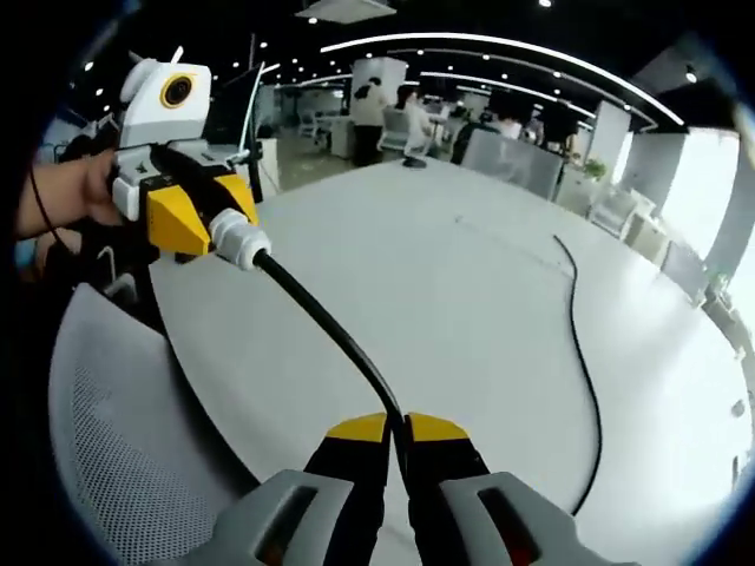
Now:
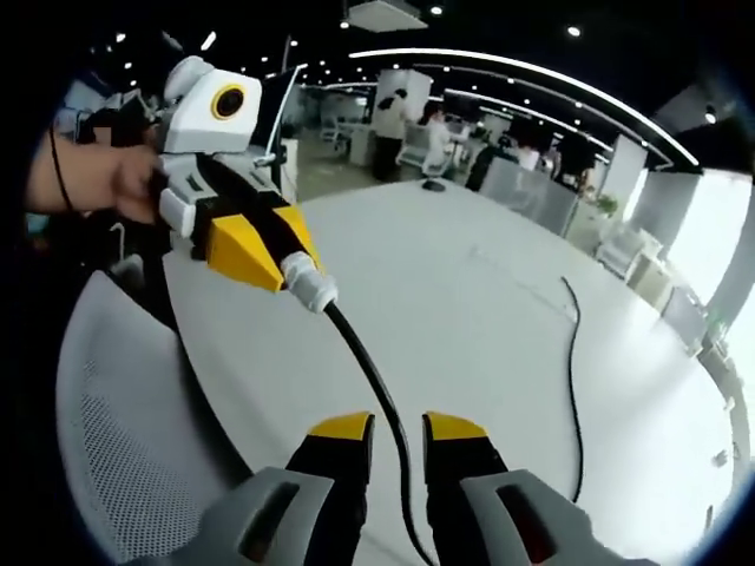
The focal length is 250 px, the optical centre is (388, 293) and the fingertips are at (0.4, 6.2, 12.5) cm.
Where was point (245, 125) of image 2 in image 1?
[197, 111]
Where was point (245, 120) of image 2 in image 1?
[196, 106]
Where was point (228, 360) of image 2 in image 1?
[214, 356]
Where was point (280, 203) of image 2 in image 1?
[223, 173]
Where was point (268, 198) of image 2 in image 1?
[212, 171]
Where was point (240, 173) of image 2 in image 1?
[189, 155]
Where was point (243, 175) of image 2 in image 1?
[192, 155]
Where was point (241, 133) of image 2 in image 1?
[192, 119]
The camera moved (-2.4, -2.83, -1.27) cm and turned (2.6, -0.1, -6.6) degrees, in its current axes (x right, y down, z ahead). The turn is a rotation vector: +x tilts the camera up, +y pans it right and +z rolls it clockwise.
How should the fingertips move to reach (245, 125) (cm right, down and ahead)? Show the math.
In image 1: (197, 111)
Lens distortion: too large to triangulate
Depth: about 13.3 cm
Right of the camera: about -10.7 cm
Down from the camera: about -12.6 cm
From the fingertips = (right, down, depth) - fingertips = (-10.7, -12.6, 13.3) - (0.4, 6.2, 12.5) = (-11.1, -18.8, 0.8) cm
Between the fingers? no
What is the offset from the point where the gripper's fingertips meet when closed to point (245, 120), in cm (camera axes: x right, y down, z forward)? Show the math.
In image 1: (196, 106)
Lens distortion: too large to triangulate
Depth: about 13.1 cm
Right of the camera: about -10.7 cm
Down from the camera: about -12.9 cm
From the fingertips = (right, down, depth) - fingertips = (-10.7, -12.9, 13.1) - (0.4, 6.2, 12.5) = (-11.1, -19.1, 0.6) cm
Between the fingers? no
